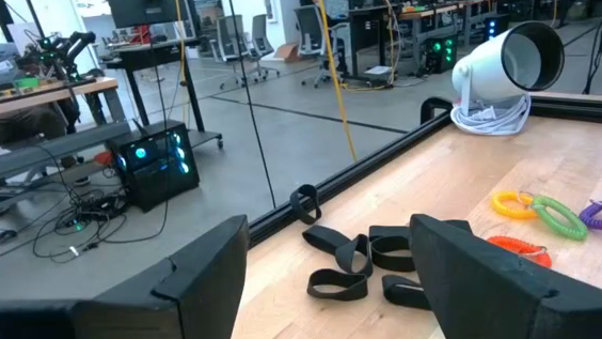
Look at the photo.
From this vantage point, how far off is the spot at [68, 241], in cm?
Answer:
approx. 202.1 cm
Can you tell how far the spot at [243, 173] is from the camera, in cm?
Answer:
approx. 255.5 cm
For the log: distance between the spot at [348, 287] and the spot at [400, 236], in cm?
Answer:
approx. 8.7 cm
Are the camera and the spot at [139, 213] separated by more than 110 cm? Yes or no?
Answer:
yes
